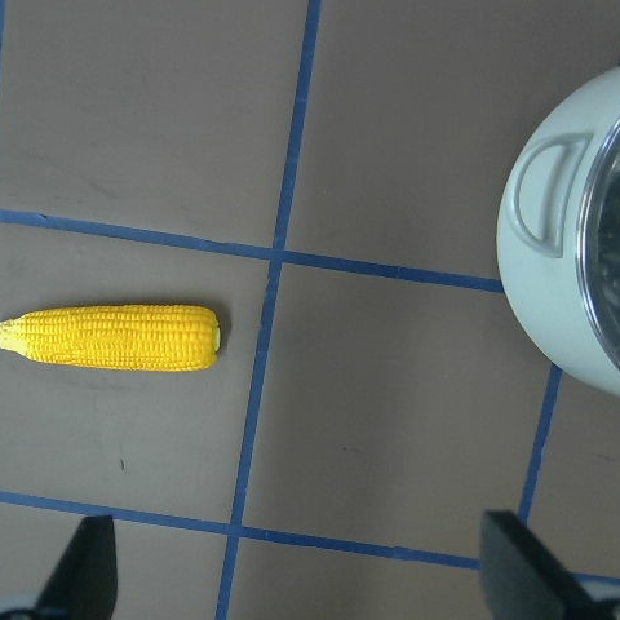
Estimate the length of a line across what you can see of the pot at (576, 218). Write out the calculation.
Physical span ≈ 20.1 cm
Edges: (576, 91), (576, 377)
Span in pixels = 377 − 91 = 286 px
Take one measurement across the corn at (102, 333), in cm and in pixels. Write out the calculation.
Physical span ≈ 4.6 cm
Edges: (102, 306), (102, 367)
Span in pixels = 367 − 306 = 61 px
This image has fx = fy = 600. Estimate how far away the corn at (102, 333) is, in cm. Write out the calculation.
Distance from the camera = focal length × physical span / span in pixels = 600 × 4.6 / 61 = 45.2 cm
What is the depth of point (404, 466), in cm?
50.1
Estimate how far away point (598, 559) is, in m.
0.51
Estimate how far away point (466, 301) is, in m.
0.48
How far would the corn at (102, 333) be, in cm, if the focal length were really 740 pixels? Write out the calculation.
Distance from the camera = focal length × physical span / span in pixels = 740 × 4.6 / 61 = 55.8 cm
